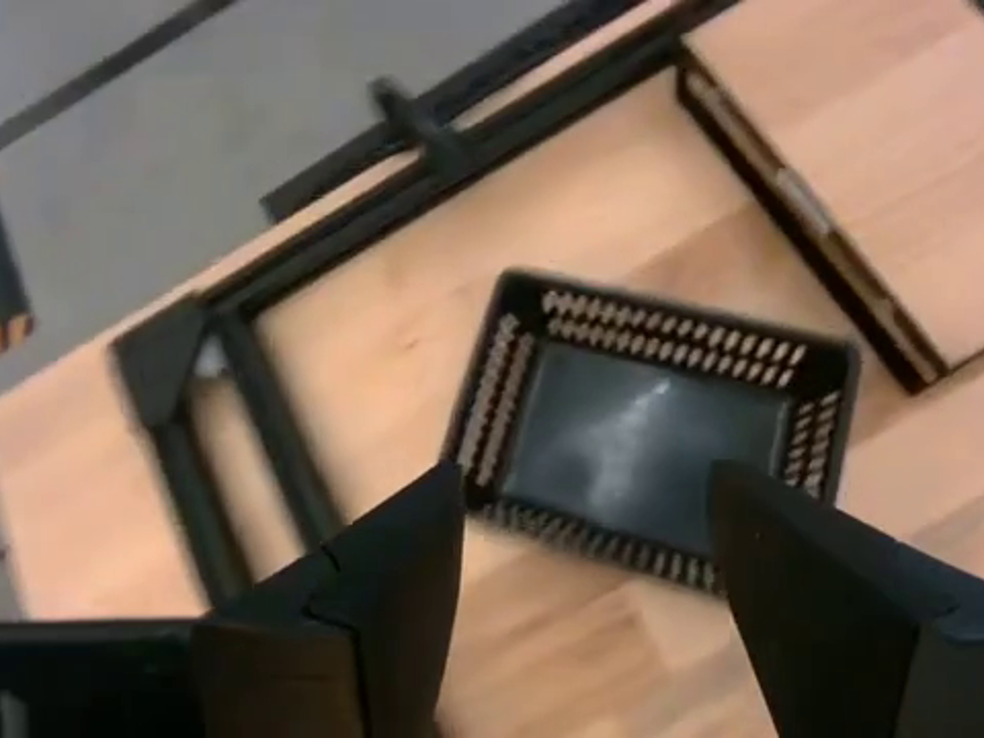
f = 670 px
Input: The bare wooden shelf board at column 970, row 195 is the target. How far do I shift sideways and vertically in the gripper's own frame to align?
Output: Move 7.2 inches right and 1.2 inches up.
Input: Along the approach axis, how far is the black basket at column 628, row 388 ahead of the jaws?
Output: 8.4 inches along the approach axis.
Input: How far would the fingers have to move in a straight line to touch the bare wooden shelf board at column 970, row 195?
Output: It measures 10.7 inches.
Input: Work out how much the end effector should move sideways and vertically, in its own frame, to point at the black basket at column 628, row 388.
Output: You'd move 1.6 inches right and 2.5 inches down.
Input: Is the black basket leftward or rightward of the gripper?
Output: Right, that's it.
